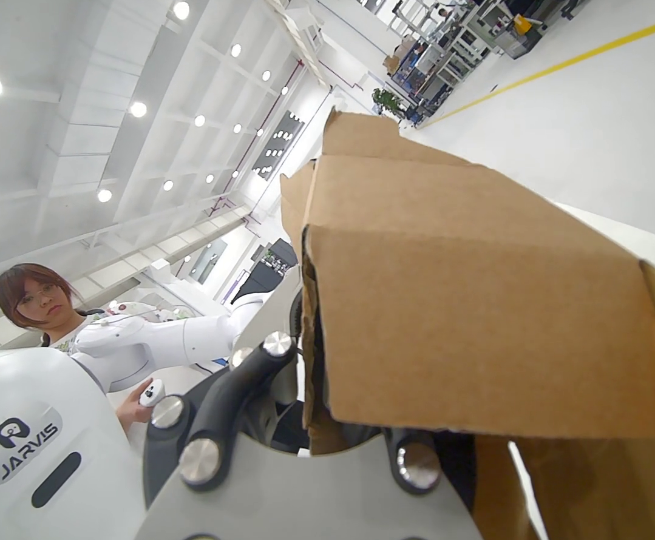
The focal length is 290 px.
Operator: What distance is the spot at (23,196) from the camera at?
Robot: 3.55 metres.
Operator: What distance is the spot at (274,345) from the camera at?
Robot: 0.08 metres.
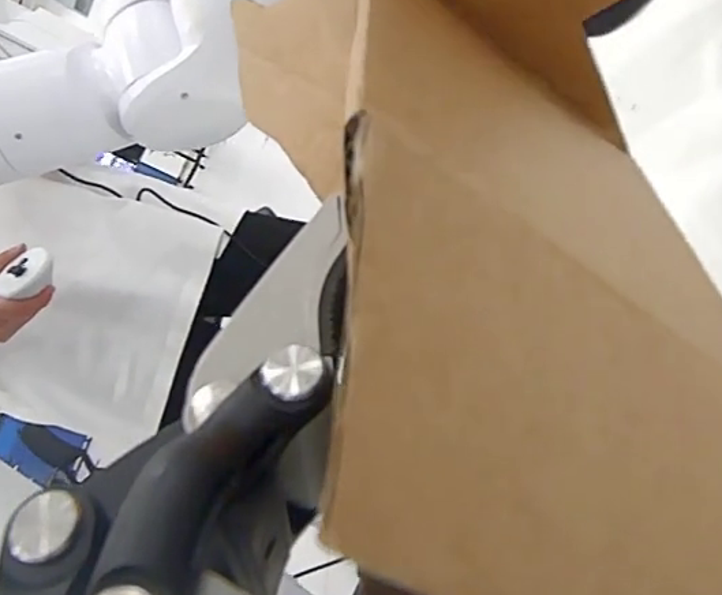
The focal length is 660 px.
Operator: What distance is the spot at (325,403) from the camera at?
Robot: 0.08 metres.
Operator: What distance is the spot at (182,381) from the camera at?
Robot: 0.90 metres.
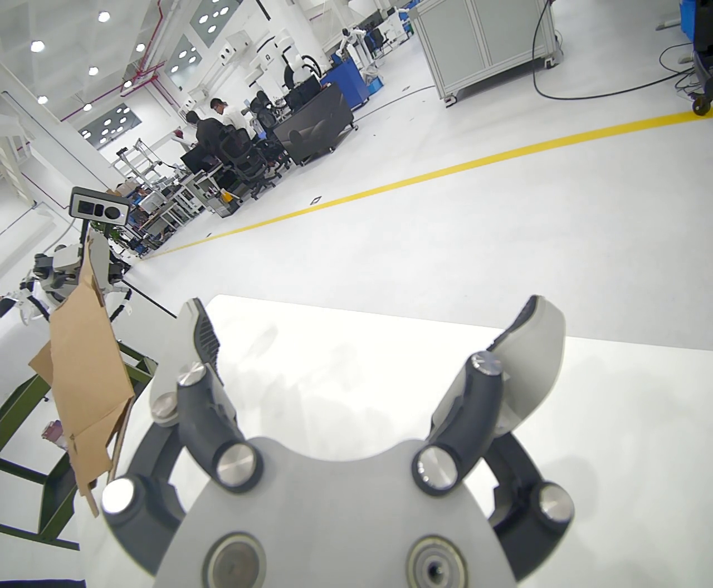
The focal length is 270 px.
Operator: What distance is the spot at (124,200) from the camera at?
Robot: 0.35 metres.
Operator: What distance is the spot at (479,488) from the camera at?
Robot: 0.21 metres.
